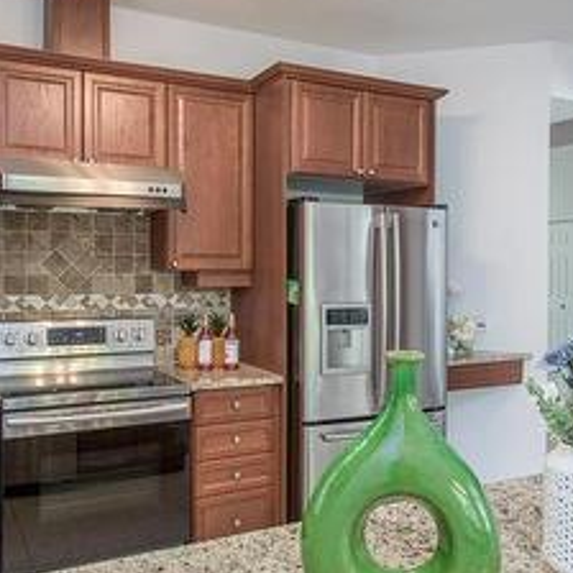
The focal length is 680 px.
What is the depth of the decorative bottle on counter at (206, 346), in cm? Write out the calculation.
Opposite edges: (206, 327), (205, 369)
Real size ≈ 19.1 cm
Size in the image = sqrt((206 - 205)^2 + (369 - 327)^2) = 42 px
Depth = focal length * real size / size in the image = 680 * 19.1 / 42 = 309.2 cm
